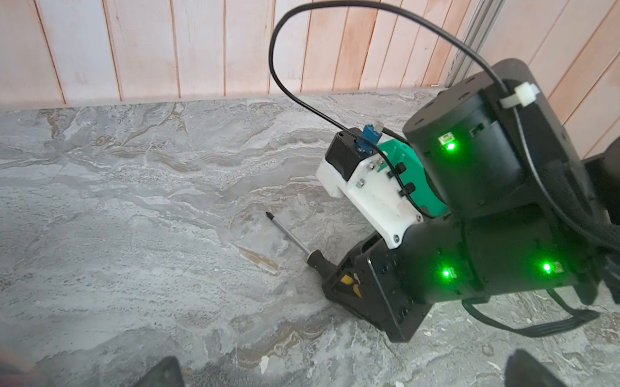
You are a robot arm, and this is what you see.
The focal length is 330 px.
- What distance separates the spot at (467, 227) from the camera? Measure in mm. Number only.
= 182
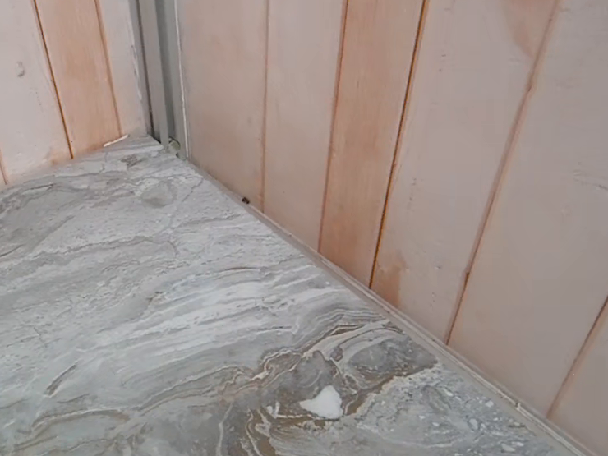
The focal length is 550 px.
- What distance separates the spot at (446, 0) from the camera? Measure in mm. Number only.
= 301
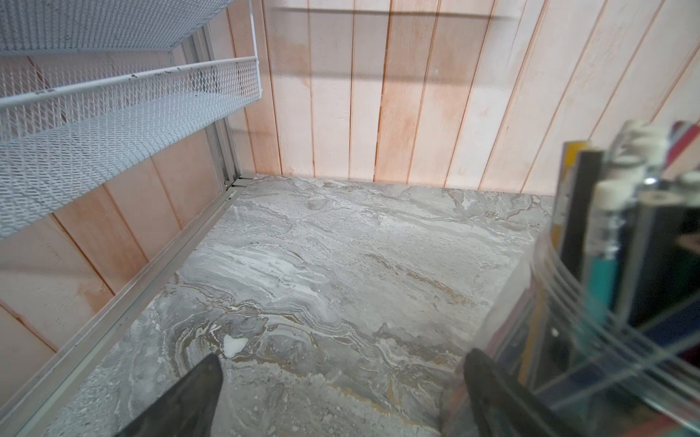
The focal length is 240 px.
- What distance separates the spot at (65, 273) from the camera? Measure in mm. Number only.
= 242
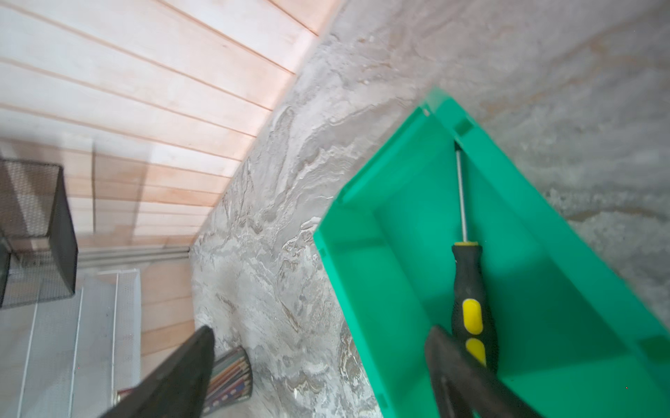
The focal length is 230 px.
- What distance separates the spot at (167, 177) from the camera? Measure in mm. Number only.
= 496
